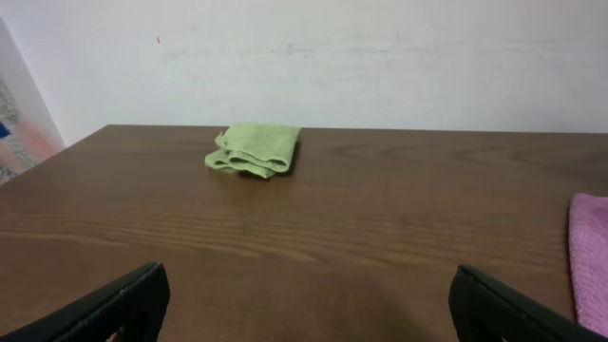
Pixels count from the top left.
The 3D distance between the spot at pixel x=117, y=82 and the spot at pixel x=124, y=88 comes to 2.0 centimeters.
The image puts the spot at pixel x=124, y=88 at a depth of 69.1 centimeters.
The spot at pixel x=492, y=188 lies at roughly 42.2 centimeters from the camera.
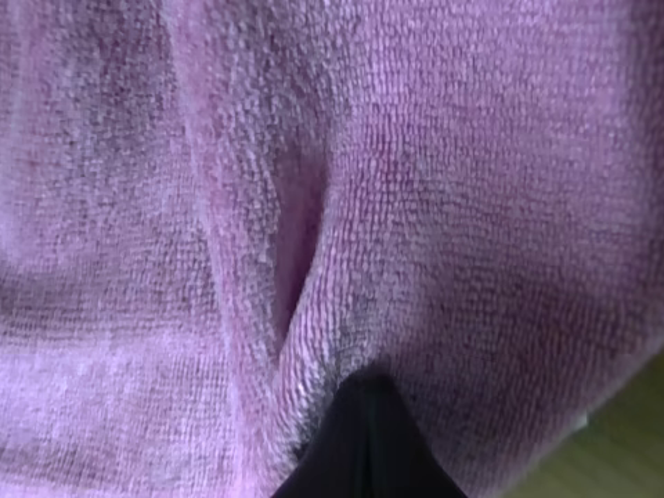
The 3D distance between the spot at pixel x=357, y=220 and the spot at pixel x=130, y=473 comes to 8.1 centimeters.
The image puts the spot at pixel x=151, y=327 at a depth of 10.1 centimeters.
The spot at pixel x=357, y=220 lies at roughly 8.5 centimeters from the camera.
